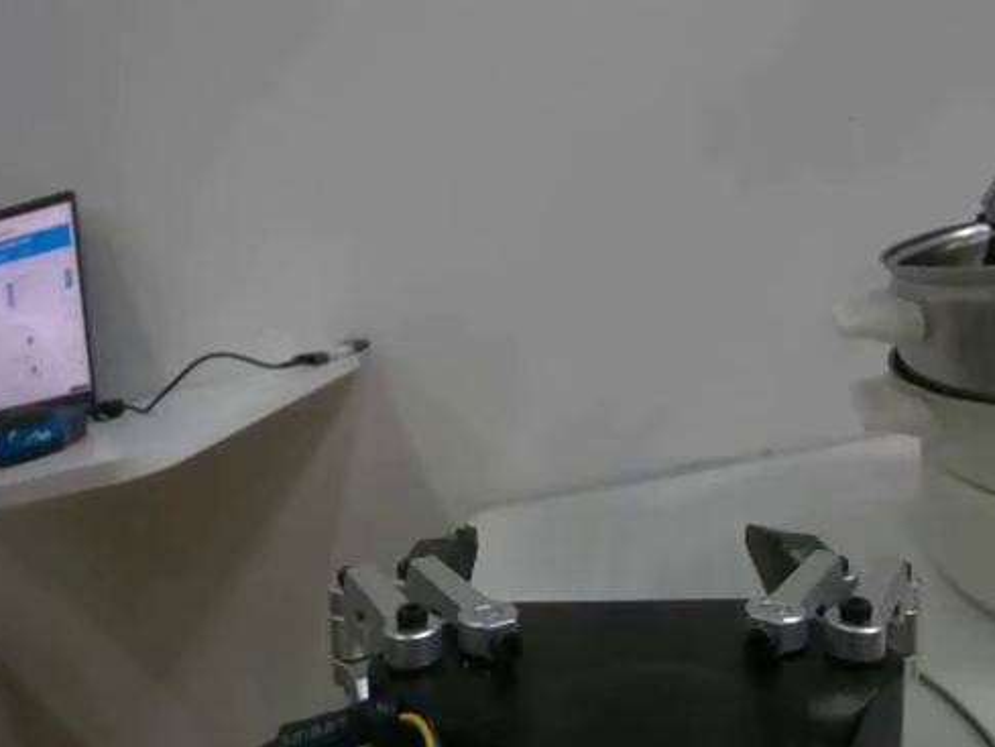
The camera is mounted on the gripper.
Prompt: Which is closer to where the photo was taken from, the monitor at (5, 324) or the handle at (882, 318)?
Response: the handle

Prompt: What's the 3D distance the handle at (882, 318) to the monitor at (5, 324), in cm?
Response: around 89.1 cm

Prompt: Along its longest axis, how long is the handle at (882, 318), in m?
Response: around 0.054 m

